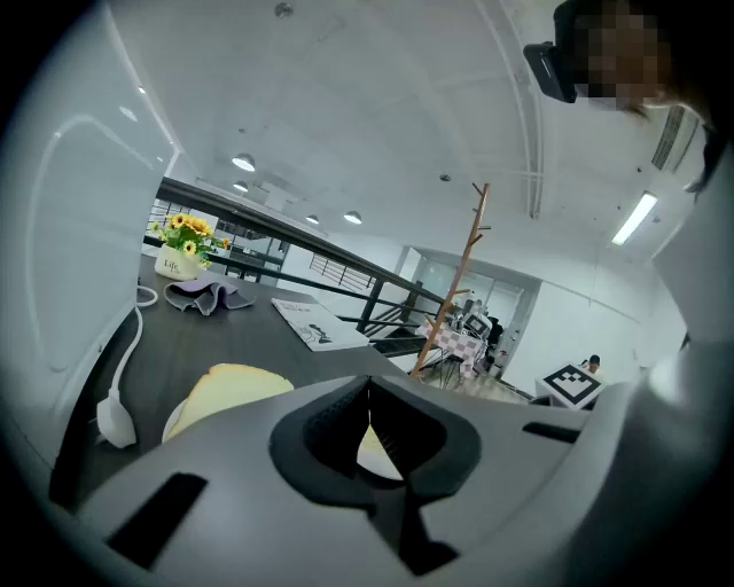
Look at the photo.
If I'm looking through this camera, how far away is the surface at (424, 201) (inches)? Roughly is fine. The depth is 157 inches.
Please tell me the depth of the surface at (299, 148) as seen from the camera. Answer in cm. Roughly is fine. About 315 centimeters.
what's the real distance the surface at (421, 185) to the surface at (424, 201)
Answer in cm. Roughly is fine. I get 52 centimeters.
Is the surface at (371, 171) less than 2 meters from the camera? no
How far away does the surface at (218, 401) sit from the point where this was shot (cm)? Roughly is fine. 11 centimeters or so.
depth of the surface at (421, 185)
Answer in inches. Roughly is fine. Roughly 140 inches.
